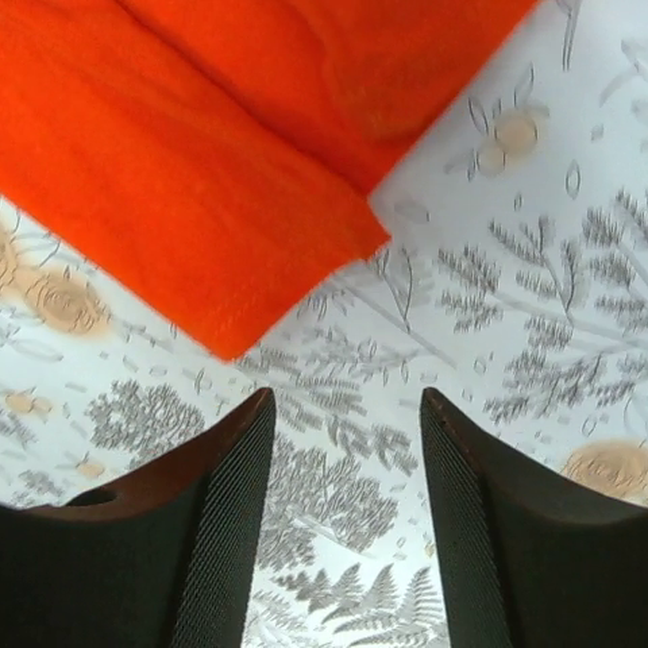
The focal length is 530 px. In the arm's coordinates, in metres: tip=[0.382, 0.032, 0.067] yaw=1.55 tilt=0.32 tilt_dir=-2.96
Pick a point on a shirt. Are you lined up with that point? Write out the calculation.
Shirt: at (162, 176)
Going straight down, the gripper lands at: (358, 301)
Gap right in the picture: about -0.064 m
Gap up in the picture: about 0.047 m
Picture right, in the arm's axes = (cos(yaw), sin(yaw)) = (cos(1.55), sin(1.55)) = (0.021, 1.000)
Picture up, in the arm's axes = (-sin(yaw), cos(yaw)) = (-1.000, 0.021)
Move = gap right * picture right + gap up * picture up = -0.064 * (0.021, 1.000) + 0.047 * (-1.000, 0.021) = (-0.048, -0.063) m
Goal = tip + move = (0.382, 0.032) + (-0.048, -0.063) = (0.334, -0.031) m
Length of the move = sqrt((-0.048)^2 + (-0.063)^2) = 0.079 m
Lined up (within 0.02 m)? 0.079 >= 0.02, so no
